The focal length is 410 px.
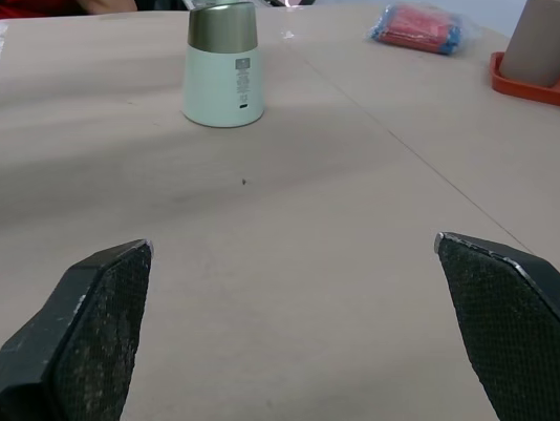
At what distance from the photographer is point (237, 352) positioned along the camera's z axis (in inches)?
7.91

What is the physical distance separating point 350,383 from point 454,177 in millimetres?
216

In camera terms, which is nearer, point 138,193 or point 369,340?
point 369,340

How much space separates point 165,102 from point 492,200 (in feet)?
1.017

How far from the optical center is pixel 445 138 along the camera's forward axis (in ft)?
1.301

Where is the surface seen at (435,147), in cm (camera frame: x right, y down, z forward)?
(14.3, -5.8, 38.0)

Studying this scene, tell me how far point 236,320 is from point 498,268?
0.521 feet

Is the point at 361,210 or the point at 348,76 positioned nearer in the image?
the point at 361,210

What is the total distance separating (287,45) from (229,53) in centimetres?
24.9

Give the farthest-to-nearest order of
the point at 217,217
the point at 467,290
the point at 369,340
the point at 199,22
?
the point at 199,22
the point at 217,217
the point at 369,340
the point at 467,290

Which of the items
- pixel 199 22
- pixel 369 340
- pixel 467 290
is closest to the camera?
pixel 467 290

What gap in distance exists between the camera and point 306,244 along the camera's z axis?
26.5 cm

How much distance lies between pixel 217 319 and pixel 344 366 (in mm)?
69

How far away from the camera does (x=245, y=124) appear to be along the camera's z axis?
0.381 m

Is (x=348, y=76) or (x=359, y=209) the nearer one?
(x=359, y=209)

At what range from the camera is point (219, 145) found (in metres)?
0.352

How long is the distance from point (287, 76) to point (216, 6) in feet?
0.541

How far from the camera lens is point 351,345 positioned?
0.208 m

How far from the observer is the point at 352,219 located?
11.35 inches

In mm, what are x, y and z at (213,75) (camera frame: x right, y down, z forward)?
(-58, -118, 354)

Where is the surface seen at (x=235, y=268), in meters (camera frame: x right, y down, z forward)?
(-0.027, 0.034, 0.243)

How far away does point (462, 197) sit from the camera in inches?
12.63

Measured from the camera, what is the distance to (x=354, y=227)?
282 millimetres
